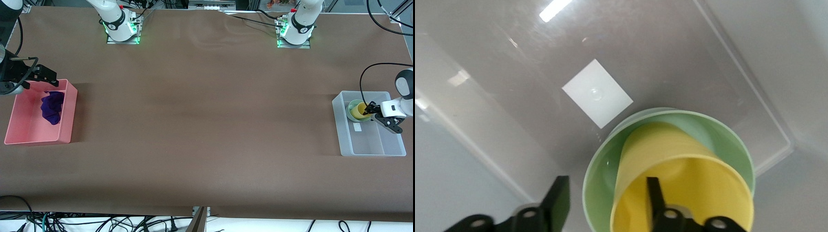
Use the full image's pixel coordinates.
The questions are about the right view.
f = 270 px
Input: Quick check: fingertips to the white sticker near (597, 92), along the approach axis, how far?
Output: Around 5.0 centimeters
Input: If the gripper were to line up with the white sticker near (597, 92), would it shift left or right?
Output: Left
Input: How far should the hand move laterally to line up with the cup near (691, 187)?
Output: Right: 6.1 centimeters
